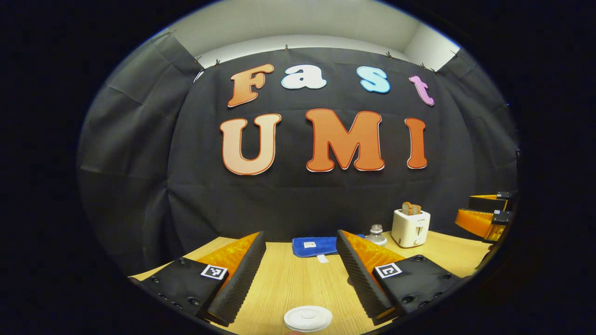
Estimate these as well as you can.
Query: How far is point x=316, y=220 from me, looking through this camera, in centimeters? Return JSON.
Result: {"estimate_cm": 64.5}
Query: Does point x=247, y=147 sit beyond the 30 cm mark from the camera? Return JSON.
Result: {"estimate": true}
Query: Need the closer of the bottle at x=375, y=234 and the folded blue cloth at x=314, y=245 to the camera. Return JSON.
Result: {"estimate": "bottle"}
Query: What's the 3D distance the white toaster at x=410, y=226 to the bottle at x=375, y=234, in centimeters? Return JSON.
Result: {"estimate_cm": 29.2}
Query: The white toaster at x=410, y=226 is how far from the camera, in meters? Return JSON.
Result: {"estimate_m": 0.414}
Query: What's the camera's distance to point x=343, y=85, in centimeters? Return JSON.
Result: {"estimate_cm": 65.0}
